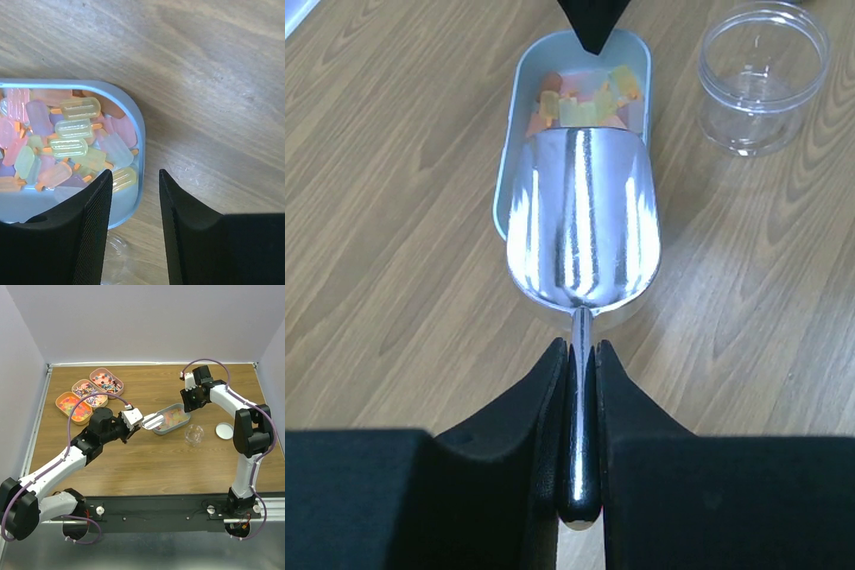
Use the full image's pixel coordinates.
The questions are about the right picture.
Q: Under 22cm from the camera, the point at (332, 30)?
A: No
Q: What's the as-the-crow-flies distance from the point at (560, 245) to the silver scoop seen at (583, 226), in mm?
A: Roughly 11mm
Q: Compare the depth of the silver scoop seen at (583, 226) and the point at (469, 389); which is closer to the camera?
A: The silver scoop seen at (583, 226)
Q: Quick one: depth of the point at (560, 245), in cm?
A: Roughly 16.5cm
